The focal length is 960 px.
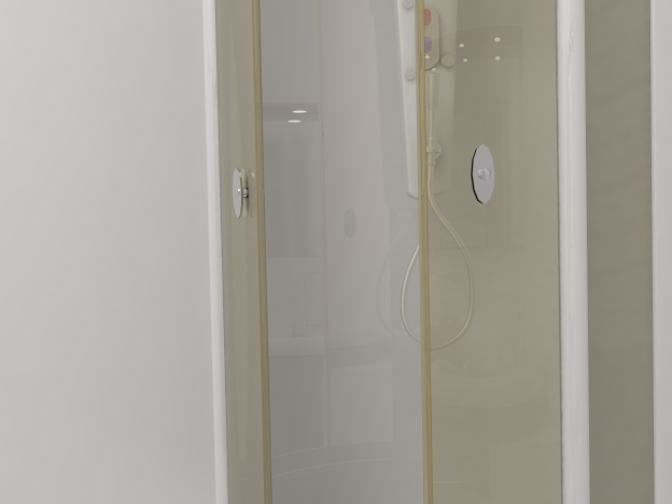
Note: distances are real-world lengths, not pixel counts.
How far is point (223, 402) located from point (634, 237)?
1.01 m

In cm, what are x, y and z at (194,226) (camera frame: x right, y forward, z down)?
(-38, 261, -7)

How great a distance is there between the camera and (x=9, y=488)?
8.31 feet

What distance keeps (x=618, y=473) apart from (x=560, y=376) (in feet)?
0.75

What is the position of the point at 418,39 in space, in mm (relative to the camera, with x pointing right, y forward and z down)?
(155, 1814, -397)

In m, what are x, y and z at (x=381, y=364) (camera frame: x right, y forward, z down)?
(0.13, 2.64, 0.31)

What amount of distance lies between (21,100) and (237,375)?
997mm

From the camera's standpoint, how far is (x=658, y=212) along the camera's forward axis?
6.04 feet

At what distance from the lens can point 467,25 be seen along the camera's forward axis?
180cm

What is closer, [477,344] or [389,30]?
[477,344]

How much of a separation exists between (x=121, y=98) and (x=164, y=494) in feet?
3.53

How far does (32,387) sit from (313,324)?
0.77 meters

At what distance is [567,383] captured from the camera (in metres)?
1.78

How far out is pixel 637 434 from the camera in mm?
1827

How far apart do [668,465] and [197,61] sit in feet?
5.22

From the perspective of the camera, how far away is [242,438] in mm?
2123

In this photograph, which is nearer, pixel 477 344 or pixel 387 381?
pixel 477 344

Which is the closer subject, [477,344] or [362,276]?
[477,344]

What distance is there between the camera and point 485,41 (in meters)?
1.80

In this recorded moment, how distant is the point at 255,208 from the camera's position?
2059mm

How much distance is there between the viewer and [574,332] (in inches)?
69.9
